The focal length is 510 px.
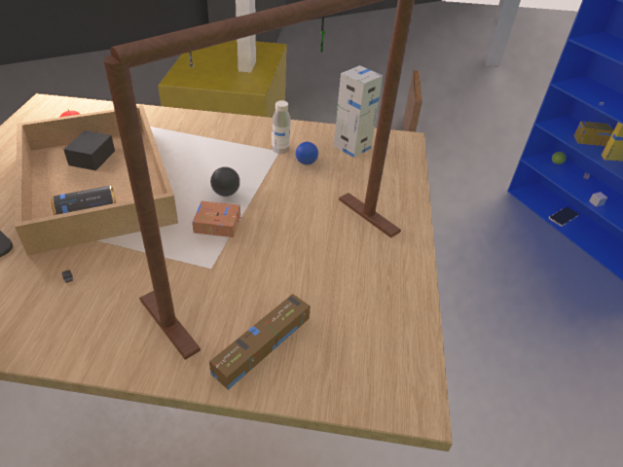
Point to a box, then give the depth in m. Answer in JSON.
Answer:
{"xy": [216, 219], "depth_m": 1.051}

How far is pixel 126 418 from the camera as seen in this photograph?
5.507ft

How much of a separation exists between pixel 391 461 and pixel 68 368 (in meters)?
1.168

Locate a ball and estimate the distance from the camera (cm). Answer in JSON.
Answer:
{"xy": [307, 153], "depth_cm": 123.2}

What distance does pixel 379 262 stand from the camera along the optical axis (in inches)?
40.62

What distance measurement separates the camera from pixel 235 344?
0.818 m

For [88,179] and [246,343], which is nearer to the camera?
[246,343]

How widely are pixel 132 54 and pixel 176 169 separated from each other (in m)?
0.676

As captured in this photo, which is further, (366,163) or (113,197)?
(366,163)

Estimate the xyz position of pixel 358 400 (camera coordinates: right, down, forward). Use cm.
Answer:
(7.3, 25.9, 80.1)

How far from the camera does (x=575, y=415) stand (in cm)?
180.6

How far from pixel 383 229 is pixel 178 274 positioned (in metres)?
0.432

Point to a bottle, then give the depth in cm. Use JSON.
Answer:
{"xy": [281, 128], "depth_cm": 125.3}

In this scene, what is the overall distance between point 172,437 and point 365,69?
4.166ft

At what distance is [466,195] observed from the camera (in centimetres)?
272.1

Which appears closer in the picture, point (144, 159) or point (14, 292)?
point (144, 159)

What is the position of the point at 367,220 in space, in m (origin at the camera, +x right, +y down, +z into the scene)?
(0.121, -0.029, 1.121)

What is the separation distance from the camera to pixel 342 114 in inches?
49.89

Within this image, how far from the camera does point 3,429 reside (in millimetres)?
1621

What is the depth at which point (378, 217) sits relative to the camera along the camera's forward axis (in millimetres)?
1117
